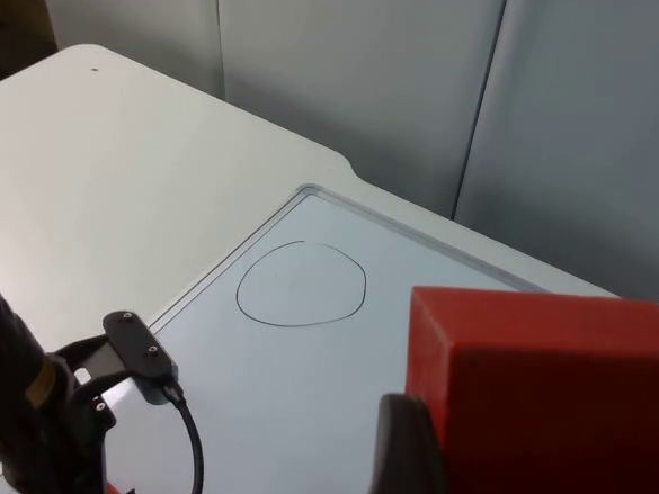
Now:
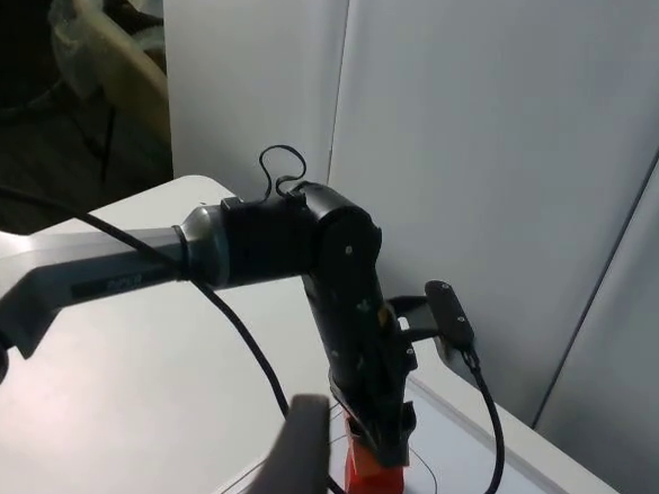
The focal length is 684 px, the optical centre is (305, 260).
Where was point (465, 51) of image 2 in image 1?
out of view
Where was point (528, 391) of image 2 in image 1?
[442, 188]
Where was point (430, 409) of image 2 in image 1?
[352, 215]
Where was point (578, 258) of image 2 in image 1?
[468, 36]
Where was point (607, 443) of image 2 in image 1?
[518, 218]
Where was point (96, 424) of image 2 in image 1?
[24, 281]
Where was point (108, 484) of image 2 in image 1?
[48, 329]
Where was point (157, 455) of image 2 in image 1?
[92, 297]
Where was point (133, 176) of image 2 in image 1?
hidden
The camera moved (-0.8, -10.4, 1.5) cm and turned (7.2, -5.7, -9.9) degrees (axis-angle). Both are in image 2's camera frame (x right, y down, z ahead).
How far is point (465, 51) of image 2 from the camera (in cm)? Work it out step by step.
Same point in image 1: out of view, so can't triangulate
Depth ~ 71.5 cm
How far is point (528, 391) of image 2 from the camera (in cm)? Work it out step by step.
Same point in image 1: (442, 188)
Lens distortion: small
With the camera's turn undone = (442, 188) rotated by (-7.2, 5.7, 9.9) degrees = (517, 304)
Parallax in y = 304 - 391 = -87 px
Pixels from centre = 304 - 260 = 44 px
Depth = (focal length * move down - pixels from centre * move ahead) / parallax = (684 * (-10.4) - 44 * 1.5) / (-87) = (-7113.6 - 66) / (-87) = -7179.6 / (-87) = 82.5 cm
